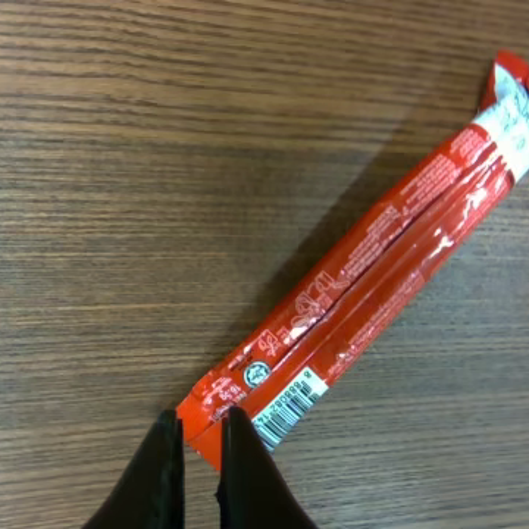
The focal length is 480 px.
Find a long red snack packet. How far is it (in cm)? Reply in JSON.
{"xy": [366, 279], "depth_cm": 13.2}
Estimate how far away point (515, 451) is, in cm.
17.3
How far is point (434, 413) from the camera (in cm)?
16.3
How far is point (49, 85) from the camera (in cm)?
12.3
